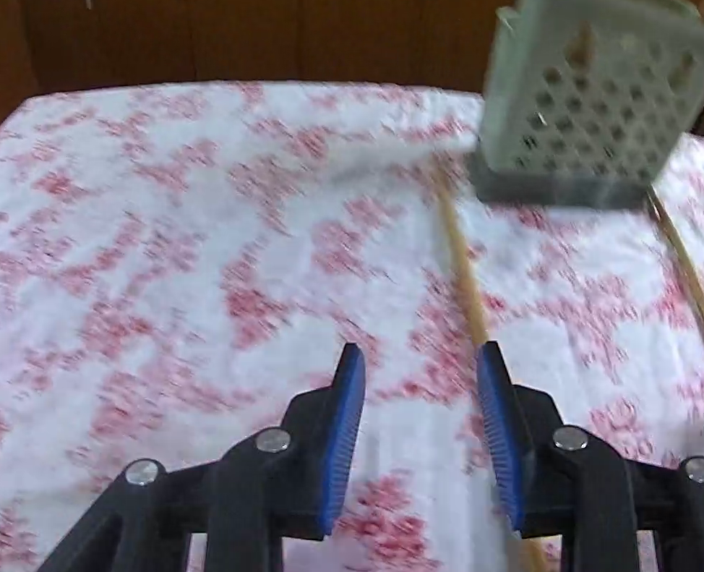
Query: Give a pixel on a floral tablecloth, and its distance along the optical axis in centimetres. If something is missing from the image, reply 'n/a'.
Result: (x=136, y=283), 20.6 centimeters
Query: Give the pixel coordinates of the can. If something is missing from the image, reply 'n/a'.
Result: n/a
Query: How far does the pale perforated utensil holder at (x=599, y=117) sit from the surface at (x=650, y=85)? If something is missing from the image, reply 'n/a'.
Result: 3.5 centimeters
